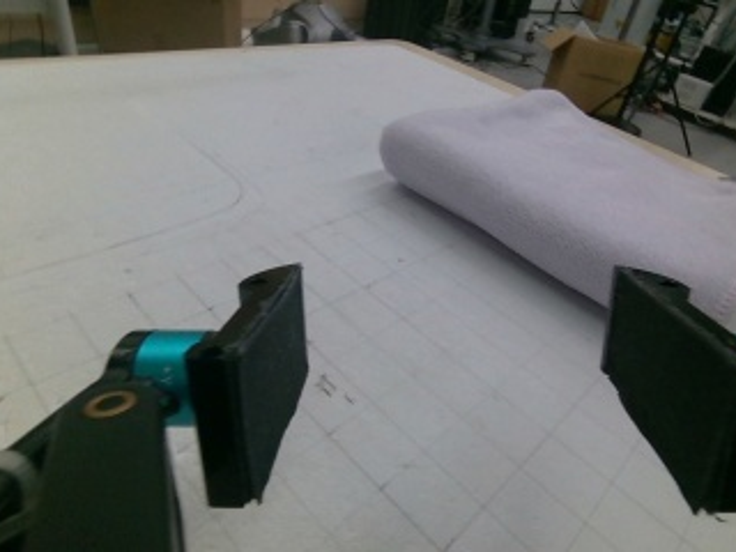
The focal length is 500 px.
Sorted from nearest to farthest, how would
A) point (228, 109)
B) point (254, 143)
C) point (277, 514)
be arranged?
point (277, 514), point (254, 143), point (228, 109)

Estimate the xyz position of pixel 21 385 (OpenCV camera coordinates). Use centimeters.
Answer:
(-10.5, 3.3, 16.0)

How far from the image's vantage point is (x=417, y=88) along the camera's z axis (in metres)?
0.456

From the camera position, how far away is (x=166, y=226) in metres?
0.234

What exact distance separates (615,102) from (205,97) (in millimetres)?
2739

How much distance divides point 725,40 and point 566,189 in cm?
342.9

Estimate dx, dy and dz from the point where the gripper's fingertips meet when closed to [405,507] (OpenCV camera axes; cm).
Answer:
(-0.8, 5.9, 3.0)

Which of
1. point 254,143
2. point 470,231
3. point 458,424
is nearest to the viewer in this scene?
point 458,424

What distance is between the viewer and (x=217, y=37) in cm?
211.5

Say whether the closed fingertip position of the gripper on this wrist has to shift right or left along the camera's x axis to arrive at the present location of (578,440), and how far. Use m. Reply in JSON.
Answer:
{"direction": "right", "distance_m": 0.055}

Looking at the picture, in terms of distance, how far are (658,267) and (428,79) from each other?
35.1 centimetres

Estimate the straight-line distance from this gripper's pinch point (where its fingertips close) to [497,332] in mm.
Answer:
102

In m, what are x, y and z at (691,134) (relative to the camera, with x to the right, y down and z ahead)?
(1.789, -0.785, 2.616)

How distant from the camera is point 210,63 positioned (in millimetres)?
422

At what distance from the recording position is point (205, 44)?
2133 millimetres

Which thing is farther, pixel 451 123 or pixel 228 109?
pixel 228 109

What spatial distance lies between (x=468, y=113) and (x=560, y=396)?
183mm

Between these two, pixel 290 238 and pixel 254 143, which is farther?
pixel 254 143

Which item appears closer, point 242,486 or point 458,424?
point 242,486

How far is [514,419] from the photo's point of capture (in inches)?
6.76

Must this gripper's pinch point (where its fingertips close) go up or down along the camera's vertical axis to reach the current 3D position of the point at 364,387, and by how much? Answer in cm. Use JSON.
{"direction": "down", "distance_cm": 3.2}

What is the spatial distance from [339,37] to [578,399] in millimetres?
2491

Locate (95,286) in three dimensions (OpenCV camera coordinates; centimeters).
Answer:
(-10.3, 0.4, 19.8)

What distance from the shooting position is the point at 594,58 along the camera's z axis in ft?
8.117

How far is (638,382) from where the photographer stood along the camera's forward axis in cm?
8.3

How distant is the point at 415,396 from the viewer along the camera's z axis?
0.574 ft

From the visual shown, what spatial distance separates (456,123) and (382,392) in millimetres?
174
